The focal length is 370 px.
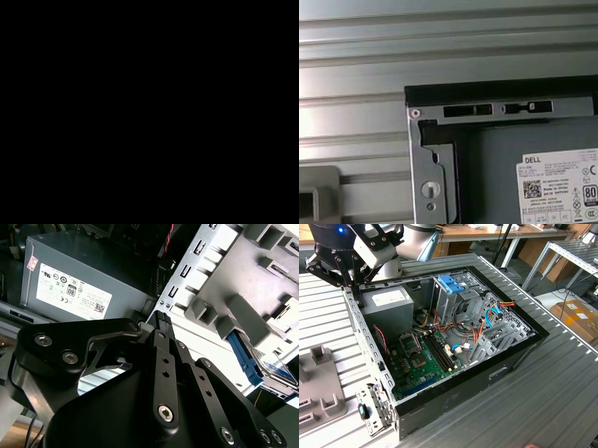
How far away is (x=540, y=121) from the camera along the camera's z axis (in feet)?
0.707

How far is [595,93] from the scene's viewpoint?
214 millimetres

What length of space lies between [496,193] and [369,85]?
21.0 centimetres

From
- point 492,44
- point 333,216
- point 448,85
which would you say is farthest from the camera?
point 492,44

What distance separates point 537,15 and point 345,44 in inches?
7.83

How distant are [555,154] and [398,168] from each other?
0.188 meters

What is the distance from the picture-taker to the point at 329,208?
34.2 cm

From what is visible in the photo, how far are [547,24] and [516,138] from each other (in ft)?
0.717

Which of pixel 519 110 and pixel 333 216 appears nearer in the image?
pixel 519 110

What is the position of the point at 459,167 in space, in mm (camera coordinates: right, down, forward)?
(6, 31, 201)

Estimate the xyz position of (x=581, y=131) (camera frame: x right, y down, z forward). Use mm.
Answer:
(77, 12, 220)

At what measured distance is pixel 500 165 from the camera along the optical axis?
0.214 meters

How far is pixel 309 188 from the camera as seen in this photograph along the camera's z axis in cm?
31.4

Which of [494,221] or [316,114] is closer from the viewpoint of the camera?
[494,221]

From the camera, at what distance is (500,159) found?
21.4 centimetres

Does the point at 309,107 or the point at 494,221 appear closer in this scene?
the point at 494,221

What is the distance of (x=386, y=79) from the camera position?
37.8 cm

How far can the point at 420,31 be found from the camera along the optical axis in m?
0.388

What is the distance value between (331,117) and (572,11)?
10.61 inches

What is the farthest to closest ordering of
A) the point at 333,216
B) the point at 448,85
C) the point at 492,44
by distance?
the point at 492,44 > the point at 333,216 > the point at 448,85

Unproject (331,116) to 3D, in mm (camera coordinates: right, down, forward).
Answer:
(-117, 4, 368)

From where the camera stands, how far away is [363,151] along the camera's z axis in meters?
0.365
